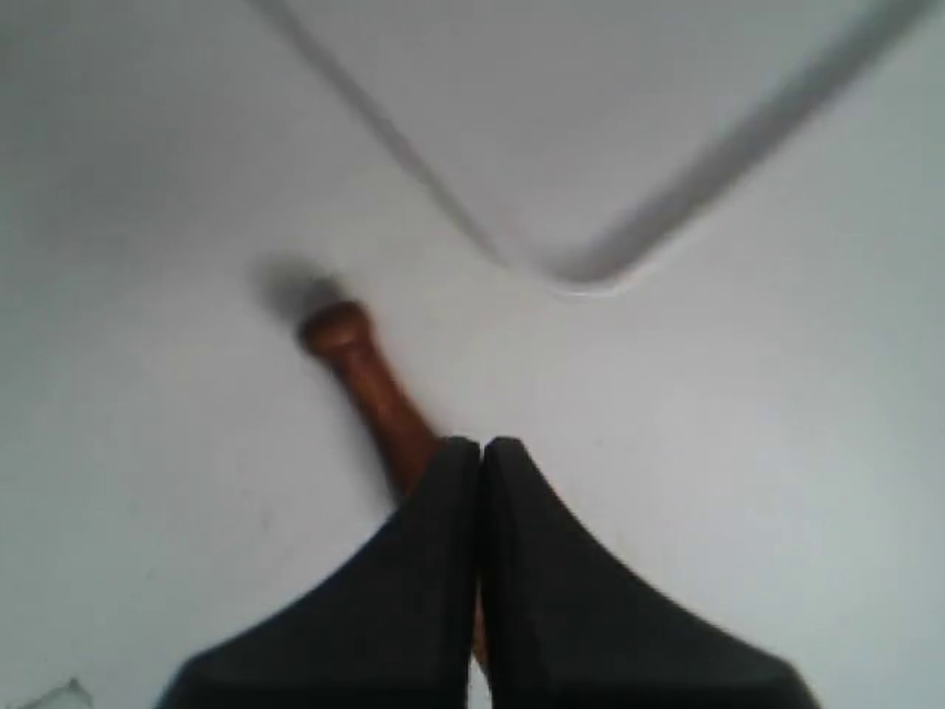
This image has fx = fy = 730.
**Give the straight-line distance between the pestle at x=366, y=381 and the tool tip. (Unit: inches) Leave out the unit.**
5

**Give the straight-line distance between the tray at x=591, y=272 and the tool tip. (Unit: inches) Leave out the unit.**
6

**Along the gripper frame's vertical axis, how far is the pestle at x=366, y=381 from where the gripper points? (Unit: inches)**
down: 1

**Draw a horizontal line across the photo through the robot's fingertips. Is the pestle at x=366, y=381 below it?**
no

